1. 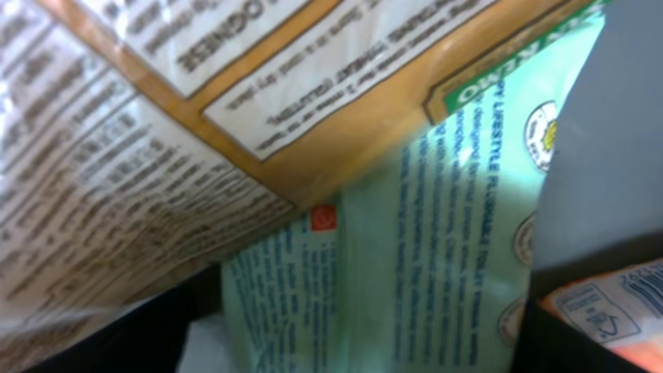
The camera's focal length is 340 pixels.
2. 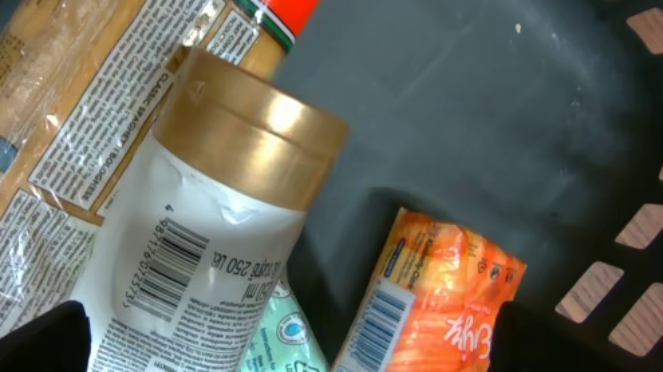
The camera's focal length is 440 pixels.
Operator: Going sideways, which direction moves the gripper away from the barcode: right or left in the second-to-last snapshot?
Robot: left
